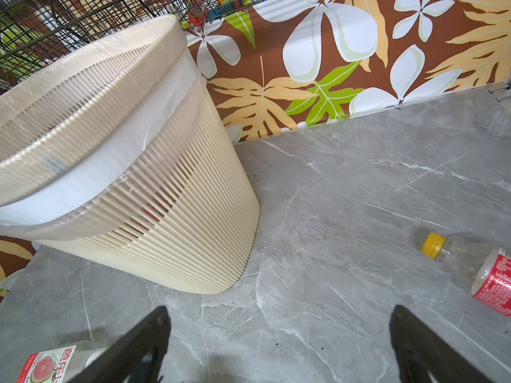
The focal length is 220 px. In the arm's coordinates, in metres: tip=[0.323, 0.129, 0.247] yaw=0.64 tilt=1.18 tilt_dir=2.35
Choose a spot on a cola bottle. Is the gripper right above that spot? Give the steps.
Cola bottle: pixel (502, 286)
Where the gripper would land: (336, 366)
Gap right in the image ≈ 0.180 m
Gap up in the image ≈ 0.056 m
Image right, in the arm's axes = (cos(yaw), sin(yaw)) = (cos(0.64), sin(0.64)) = (0.802, 0.597)
Image up, in the arm's axes = (-sin(yaw), cos(yaw)) = (-0.597, 0.802)
Move = gap right × image right + gap up × image up = 0.180 × (0.802, 0.597) + 0.056 × (-0.597, 0.802) = (0.111, 0.152) m
Goal = tip + move = (0.323, 0.129) + (0.111, 0.152) = (0.434, 0.281) m
Distance to move = √(0.111² + 0.152²) = 0.188 m
Lined up (within 0.02 m)? 0.188 ≥ 0.02, so no
